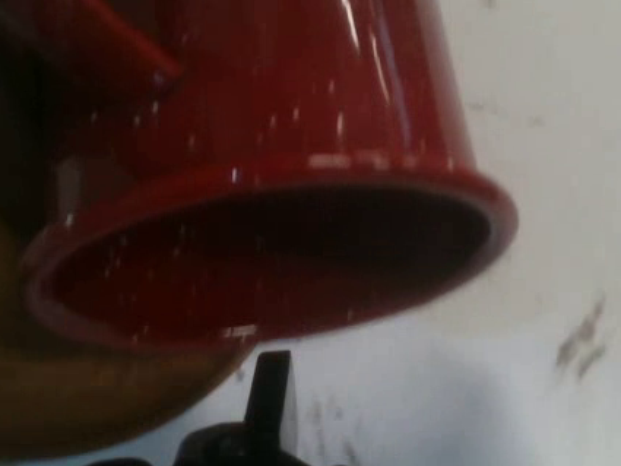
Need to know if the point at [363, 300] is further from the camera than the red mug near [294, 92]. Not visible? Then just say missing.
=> yes
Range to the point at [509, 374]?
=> 26.1 centimetres
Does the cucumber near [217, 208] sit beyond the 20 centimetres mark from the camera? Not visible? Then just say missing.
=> missing
